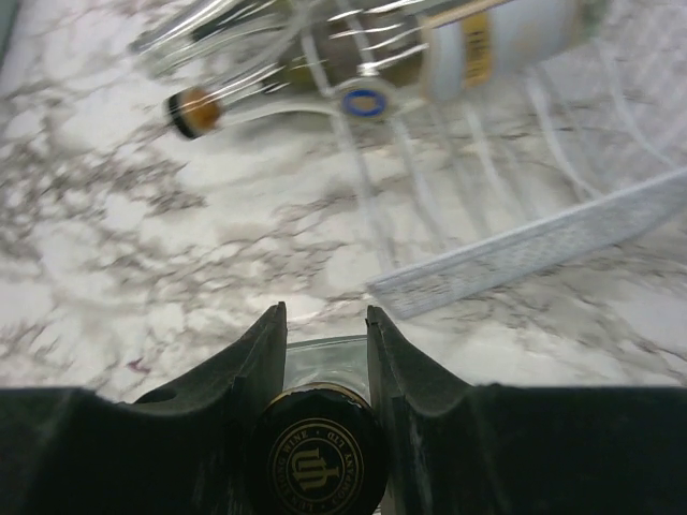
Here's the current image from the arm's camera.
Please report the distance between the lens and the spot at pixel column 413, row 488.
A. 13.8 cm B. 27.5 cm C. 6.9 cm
C. 6.9 cm
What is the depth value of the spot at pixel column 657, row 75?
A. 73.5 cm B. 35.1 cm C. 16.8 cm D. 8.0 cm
B. 35.1 cm
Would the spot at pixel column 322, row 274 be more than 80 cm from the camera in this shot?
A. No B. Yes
A. No
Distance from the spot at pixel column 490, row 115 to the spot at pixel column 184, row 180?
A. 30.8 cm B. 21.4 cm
A. 30.8 cm
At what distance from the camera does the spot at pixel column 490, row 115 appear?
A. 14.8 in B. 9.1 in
A. 14.8 in
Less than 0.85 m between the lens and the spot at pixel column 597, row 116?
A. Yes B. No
A. Yes
